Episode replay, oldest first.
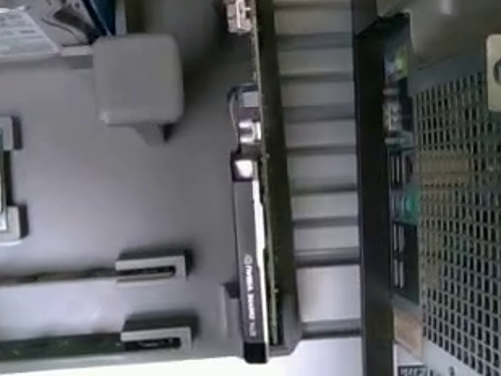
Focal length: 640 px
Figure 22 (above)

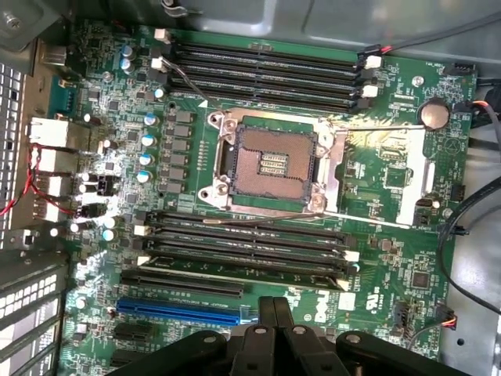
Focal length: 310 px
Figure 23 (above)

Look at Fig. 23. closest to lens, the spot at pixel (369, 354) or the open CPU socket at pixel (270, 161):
the spot at pixel (369, 354)
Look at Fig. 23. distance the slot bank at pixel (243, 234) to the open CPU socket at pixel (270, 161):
2.3 inches
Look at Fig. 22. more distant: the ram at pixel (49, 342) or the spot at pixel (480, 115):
the ram at pixel (49, 342)
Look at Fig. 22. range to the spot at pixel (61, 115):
13.1 inches
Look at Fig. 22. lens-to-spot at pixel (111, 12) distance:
11.9 inches
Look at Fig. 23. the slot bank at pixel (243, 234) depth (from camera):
9.0 inches
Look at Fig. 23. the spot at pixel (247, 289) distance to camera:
9.0 inches
